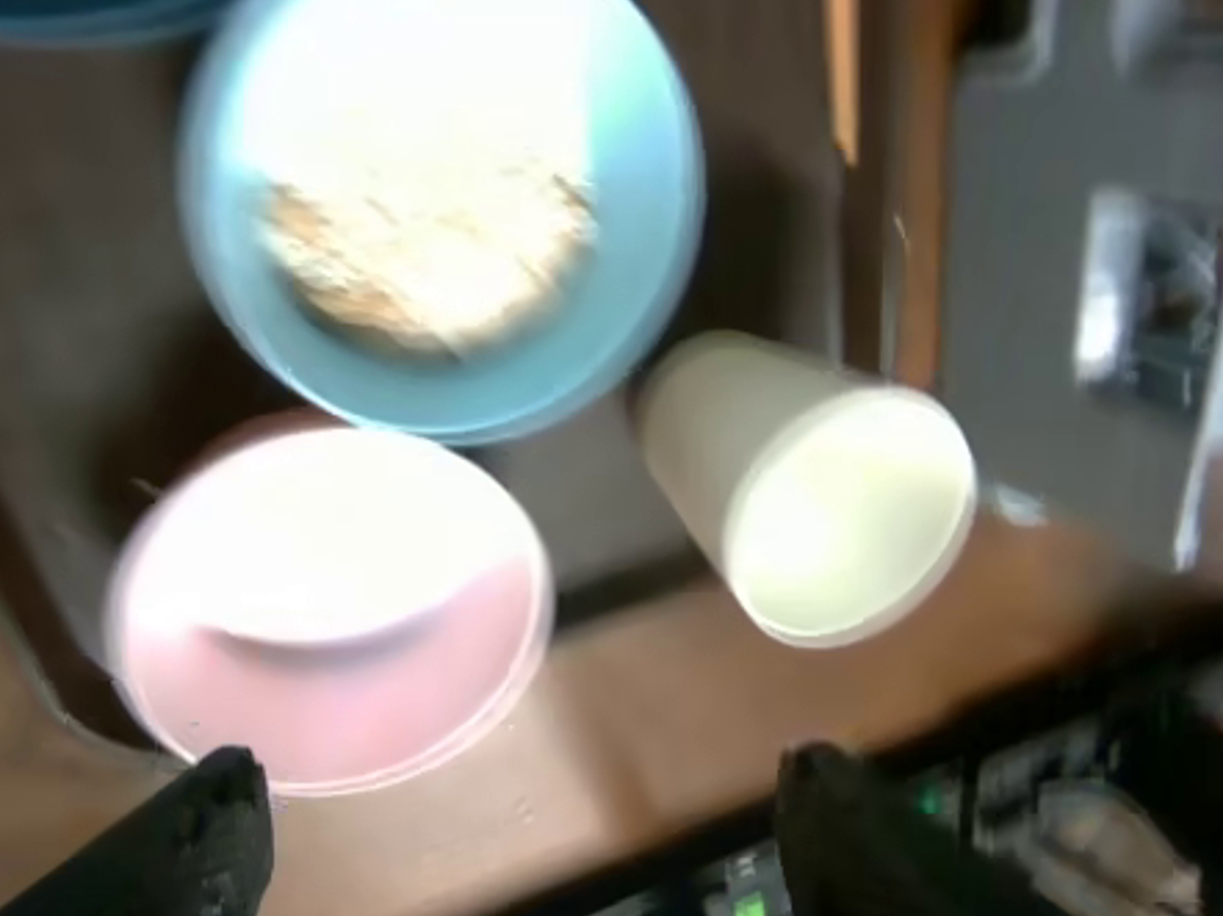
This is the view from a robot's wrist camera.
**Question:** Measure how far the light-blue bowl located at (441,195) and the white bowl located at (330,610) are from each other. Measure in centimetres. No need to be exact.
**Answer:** 14

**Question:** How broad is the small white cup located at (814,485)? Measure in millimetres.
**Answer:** 70

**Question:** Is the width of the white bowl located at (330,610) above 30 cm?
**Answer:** no

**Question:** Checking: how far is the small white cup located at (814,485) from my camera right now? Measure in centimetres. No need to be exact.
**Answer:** 27

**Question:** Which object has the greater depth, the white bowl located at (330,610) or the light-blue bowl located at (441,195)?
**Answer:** white bowl

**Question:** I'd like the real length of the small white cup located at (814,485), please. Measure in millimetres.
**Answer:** 103

